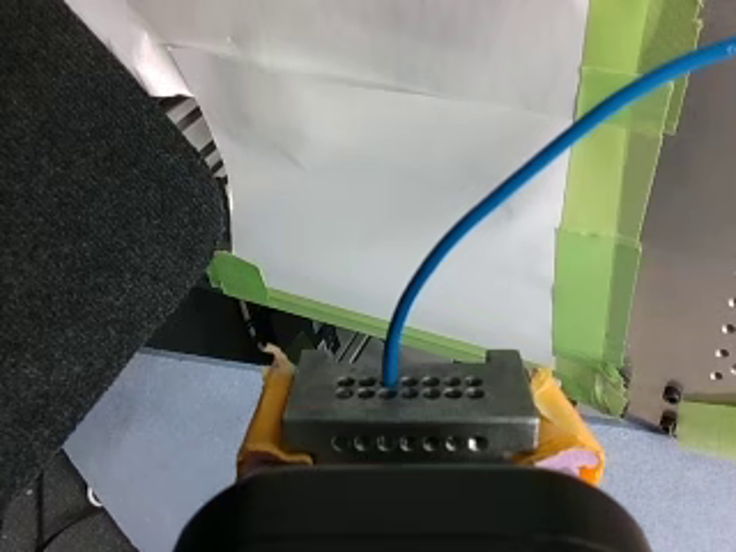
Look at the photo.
camera-nearest of the point at x=477, y=359 and the point at x=387, y=56:
The point at x=387, y=56.
the point at x=677, y=106 z-depth:
0.289 m.
measured depth of the point at x=576, y=28:
0.289 m.
the point at x=470, y=240 depth (from camera):
0.405 m.
